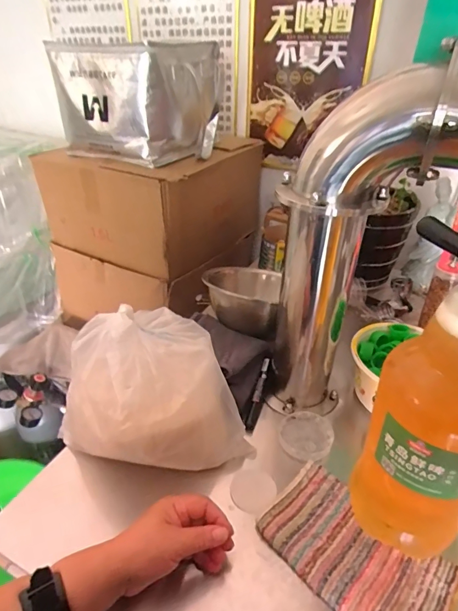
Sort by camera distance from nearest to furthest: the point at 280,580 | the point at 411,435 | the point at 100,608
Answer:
the point at 411,435
the point at 100,608
the point at 280,580

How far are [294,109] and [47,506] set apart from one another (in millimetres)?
1157

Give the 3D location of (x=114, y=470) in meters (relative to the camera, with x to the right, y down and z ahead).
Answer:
(-0.161, 0.231, 0.545)

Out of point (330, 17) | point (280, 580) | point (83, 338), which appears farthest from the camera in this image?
point (330, 17)

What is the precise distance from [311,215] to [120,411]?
328 mm

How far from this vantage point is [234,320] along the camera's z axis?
0.754 metres

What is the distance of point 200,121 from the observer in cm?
94.8

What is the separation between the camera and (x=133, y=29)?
101.5 cm

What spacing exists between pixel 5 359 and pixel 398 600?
3.733 ft

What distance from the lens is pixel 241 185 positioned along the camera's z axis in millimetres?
1226

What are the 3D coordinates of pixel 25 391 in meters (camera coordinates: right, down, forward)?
(-0.577, 0.244, 1.100)

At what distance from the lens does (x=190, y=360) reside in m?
0.510

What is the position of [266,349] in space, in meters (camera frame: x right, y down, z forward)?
(0.067, 0.079, 0.701)

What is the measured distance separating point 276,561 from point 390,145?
0.496 meters

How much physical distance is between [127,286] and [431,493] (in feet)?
2.891

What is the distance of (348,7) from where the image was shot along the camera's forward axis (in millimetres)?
948

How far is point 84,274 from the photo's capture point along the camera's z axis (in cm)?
117.5

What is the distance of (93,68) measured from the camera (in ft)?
3.033

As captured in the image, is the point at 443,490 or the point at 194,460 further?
the point at 194,460

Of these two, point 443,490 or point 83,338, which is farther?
point 83,338

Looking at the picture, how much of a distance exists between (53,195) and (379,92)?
0.955 meters

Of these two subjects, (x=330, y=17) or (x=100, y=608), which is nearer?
(x=100, y=608)

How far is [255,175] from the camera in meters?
1.291
